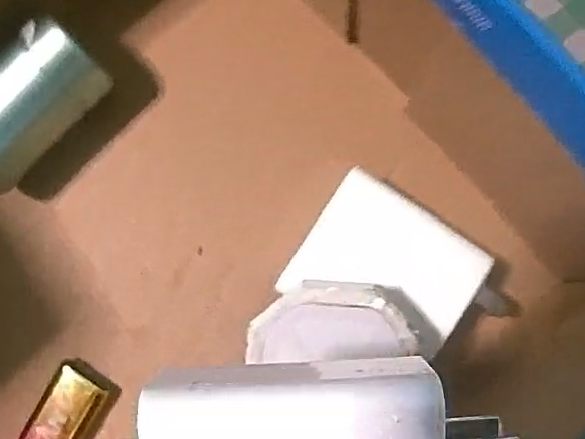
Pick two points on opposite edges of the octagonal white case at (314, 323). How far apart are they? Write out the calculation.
Physical span ≈ 4.6 cm
Opposite edges: (248, 326), (409, 320)
Apparent span = √((409 − 248)² + (326 − 320)²) = 161 px
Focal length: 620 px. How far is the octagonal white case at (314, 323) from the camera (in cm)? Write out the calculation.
Depth = focal length × physical span ÷ apparent span = 620 × 4.6 ÷ 161 = 17.7 cm
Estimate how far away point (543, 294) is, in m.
0.217
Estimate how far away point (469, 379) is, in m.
0.204
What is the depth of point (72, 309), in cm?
22.6
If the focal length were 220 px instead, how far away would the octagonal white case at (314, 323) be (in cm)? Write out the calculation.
Depth = focal length × physical span ÷ apparent span = 220 × 4.6 ÷ 161 = 6.3 cm
